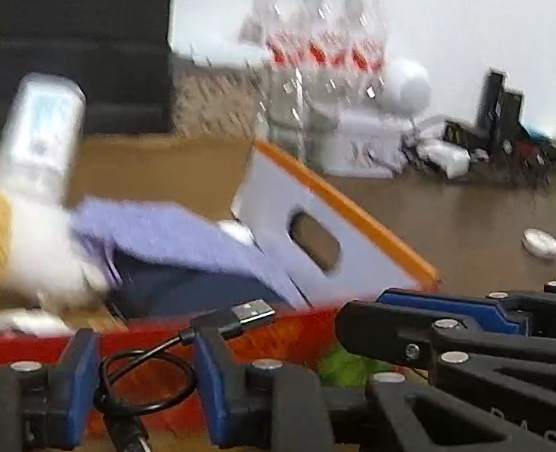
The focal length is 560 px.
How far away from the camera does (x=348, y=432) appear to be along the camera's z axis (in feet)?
0.334

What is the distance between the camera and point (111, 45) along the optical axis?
498mm

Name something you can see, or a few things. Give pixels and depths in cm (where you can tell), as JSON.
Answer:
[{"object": "short black USB cable", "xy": [128, 434]}, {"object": "purple cloth", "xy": [174, 239], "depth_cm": 31.6}, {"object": "white bottle", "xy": [41, 137], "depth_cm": 30.2}]

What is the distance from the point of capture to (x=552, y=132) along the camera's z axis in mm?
980

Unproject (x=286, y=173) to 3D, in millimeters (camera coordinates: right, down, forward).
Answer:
(7, -38, 411)

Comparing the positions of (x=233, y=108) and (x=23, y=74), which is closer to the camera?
(x=23, y=74)

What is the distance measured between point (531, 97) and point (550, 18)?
0.485 feet

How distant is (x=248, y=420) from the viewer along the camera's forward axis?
0.101m

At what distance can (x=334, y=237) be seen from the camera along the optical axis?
0.357 m

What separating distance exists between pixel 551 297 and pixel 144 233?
21.7 cm

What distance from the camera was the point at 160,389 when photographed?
214 millimetres

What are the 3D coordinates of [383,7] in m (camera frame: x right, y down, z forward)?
(0.157, -0.296, 0.729)

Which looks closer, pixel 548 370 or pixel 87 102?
pixel 548 370

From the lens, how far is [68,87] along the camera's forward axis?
1.070 feet

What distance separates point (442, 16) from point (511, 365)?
75.8 cm

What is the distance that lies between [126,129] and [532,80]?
73.7 centimetres

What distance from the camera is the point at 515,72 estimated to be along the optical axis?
2.894ft

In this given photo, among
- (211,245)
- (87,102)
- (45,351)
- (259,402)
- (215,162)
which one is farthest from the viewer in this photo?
(87,102)
